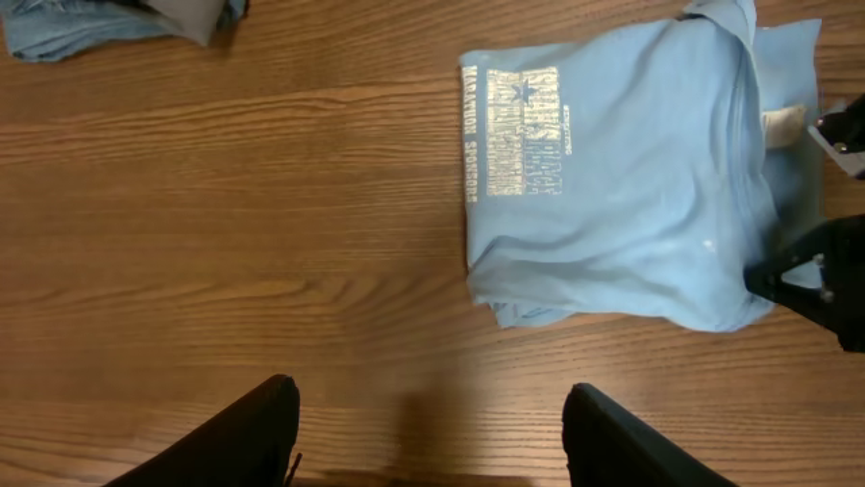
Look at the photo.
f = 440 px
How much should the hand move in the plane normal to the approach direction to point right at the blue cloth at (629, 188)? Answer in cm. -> right 13.8cm; down 2.8cm
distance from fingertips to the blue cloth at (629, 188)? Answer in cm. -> 26.5cm
